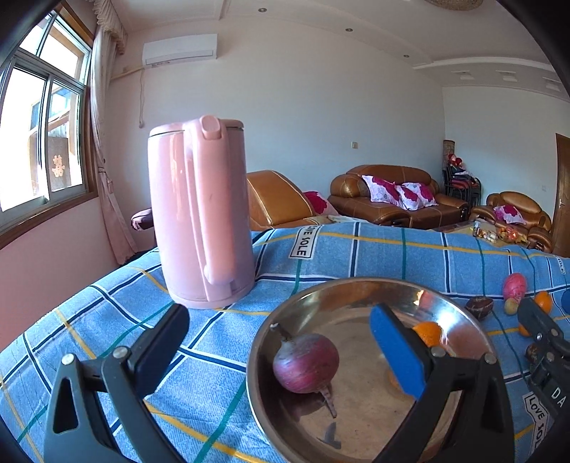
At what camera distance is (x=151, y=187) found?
0.218m

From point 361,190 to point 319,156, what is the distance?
2.159 feet

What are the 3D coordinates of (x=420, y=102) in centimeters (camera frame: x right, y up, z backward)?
(250.4, 250.6, -263.2)

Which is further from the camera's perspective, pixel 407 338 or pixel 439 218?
pixel 439 218

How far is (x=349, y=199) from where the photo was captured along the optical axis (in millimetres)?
2299

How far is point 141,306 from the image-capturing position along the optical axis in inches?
9.67

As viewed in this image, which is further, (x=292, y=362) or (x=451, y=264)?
(x=451, y=264)

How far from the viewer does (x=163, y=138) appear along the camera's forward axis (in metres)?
0.185

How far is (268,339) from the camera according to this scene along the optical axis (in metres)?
0.174

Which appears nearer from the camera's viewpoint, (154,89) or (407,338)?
(407,338)

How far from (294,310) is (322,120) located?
104.54 inches

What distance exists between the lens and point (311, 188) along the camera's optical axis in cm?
254.2

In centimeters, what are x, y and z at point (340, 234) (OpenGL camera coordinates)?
(9.6, 1.5, -32.9)

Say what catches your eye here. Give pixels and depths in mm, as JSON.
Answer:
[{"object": "orange", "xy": [428, 333], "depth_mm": 147}, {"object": "tall pink kettle", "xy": [201, 214], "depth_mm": 168}, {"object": "steel bowl", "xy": [285, 321], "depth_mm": 202}, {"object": "purple round fruit", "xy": [305, 362], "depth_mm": 143}]

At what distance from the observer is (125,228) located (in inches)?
69.65

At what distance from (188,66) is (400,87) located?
10.242ft

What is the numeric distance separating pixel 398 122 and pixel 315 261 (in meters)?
3.507

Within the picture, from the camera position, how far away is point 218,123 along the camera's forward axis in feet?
0.497
